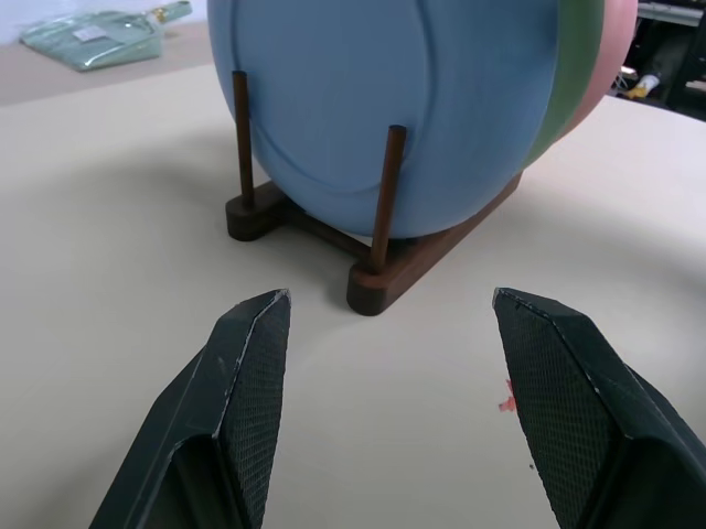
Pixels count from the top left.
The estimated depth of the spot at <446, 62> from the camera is 16 centimetres.
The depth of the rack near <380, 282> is 22 centimetres.
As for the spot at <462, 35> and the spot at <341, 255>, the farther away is the spot at <341, 255>.
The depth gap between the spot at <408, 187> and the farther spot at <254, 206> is 7 centimetres.
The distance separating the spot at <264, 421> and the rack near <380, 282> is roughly 15 centimetres.
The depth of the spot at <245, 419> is 7 centimetres.
